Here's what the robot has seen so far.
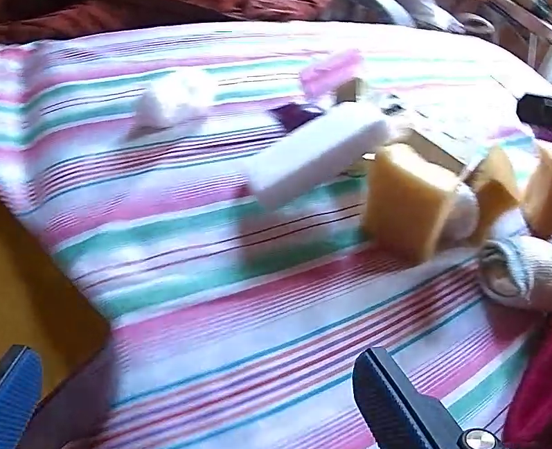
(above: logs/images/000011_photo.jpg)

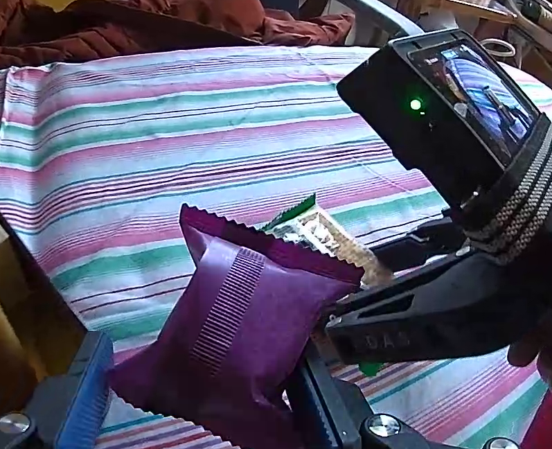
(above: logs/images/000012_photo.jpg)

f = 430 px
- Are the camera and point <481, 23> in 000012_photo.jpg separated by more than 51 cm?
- yes
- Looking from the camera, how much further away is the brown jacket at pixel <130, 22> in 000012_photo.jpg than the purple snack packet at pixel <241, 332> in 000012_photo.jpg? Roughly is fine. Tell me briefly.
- 41 cm, approximately.
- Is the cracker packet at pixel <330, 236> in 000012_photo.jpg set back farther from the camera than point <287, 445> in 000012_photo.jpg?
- yes
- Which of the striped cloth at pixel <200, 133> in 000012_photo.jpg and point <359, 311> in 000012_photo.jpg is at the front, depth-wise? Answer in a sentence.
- Point <359, 311> in 000012_photo.jpg is closer.
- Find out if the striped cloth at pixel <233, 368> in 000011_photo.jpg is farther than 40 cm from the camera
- no
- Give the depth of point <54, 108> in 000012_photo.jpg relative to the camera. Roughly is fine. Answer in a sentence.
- Its depth is about 35 cm.
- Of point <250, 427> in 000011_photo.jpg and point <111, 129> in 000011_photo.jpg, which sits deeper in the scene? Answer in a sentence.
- Point <111, 129> in 000011_photo.jpg is the more distant one.
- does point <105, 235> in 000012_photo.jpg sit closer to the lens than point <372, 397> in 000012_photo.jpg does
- no
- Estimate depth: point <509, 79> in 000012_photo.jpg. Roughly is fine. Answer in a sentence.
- I'd estimate 16 cm.
